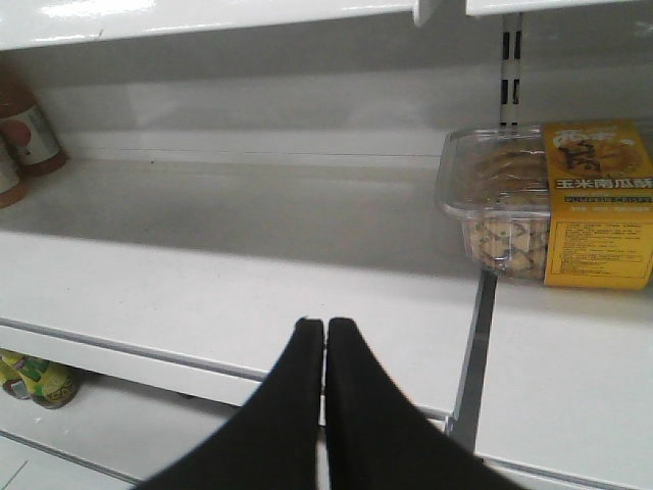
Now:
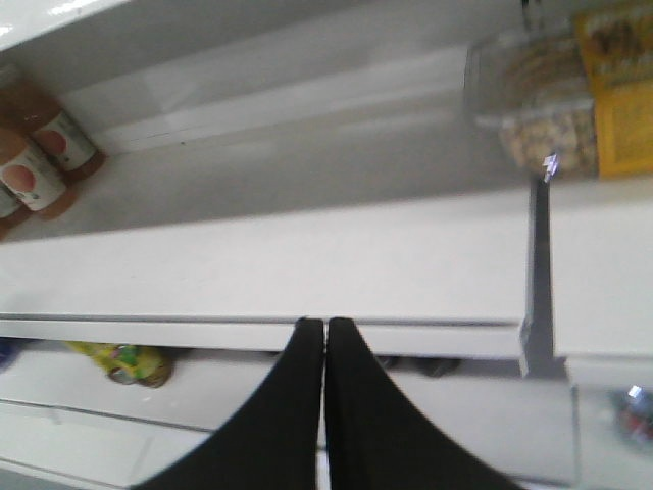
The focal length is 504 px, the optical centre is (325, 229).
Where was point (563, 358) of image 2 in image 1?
[481, 460]
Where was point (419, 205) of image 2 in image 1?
[373, 274]
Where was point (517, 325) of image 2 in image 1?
[443, 419]
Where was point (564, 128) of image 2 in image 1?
[521, 231]
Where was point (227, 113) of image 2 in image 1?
[203, 143]
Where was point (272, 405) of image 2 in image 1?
on the gripper
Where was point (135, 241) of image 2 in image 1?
[77, 251]
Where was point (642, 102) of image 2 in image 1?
[595, 223]
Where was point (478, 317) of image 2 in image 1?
hidden
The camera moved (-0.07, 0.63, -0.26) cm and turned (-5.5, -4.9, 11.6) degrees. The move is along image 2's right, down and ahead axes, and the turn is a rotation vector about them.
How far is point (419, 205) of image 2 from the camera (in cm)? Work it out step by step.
Same point in image 1: (373, 274)
Lens distortion: small
Without the rotation = (373, 274) rotated by (5.5, 4.9, -11.6) degrees = (420, 211)
Parallax in y = 211 - 205 = 6 px, too small to triangulate
Depth by eye: about 47.5 cm
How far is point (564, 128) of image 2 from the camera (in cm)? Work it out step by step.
Same point in image 1: (521, 231)
Lens distortion: small
Without the rotation = (521, 231) rotated by (5.5, 4.9, -11.6) degrees = (565, 136)
Parallax in y = 136 - 128 = 8 px, too small to triangulate
Depth by eye: about 37.1 cm
